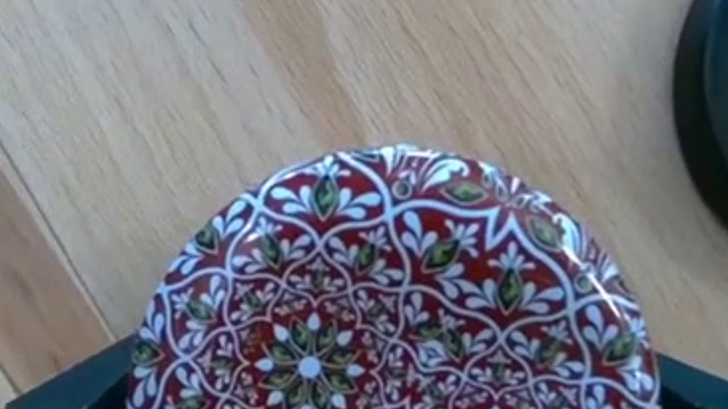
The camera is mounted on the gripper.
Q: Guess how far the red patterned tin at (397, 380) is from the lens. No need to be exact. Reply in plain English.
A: The range from the camera to the red patterned tin at (397, 380) is 73 millimeters.
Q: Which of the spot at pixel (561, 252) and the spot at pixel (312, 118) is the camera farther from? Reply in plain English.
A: Between the spot at pixel (561, 252) and the spot at pixel (312, 118), the more distant from the lens is the spot at pixel (312, 118).
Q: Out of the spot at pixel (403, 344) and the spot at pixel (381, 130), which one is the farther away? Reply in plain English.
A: Of the spot at pixel (403, 344) and the spot at pixel (381, 130), the more distant from the viewpoint is the spot at pixel (381, 130).
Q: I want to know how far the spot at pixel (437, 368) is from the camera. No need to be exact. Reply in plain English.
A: From the viewpoint of this photo, the spot at pixel (437, 368) is 73 millimeters away.
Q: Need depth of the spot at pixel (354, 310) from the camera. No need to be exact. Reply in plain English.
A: The picture puts the spot at pixel (354, 310) at a depth of 73 millimeters.
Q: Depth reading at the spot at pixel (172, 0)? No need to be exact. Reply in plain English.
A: Along the camera's viewing axis, the spot at pixel (172, 0) is 258 millimeters out.
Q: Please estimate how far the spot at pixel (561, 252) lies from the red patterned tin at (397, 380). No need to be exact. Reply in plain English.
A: The Euclidean distance from the spot at pixel (561, 252) to the red patterned tin at (397, 380) measures 23 millimeters.
